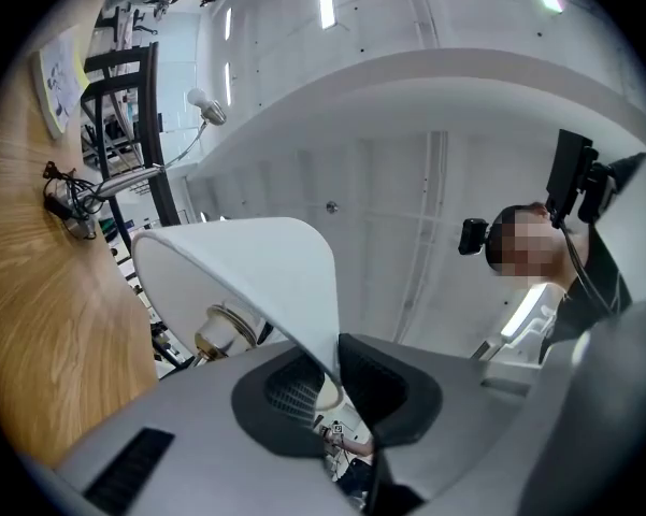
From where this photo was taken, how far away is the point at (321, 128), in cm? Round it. About 172 centimeters.
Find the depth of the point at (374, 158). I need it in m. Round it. Roughly 2.22 meters from the viewpoint.
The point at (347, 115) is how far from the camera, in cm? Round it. Depth: 135 centimeters.
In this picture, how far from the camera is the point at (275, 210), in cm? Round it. I'd say 435 centimeters.
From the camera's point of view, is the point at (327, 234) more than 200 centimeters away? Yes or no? yes
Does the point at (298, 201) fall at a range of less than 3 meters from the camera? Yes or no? no
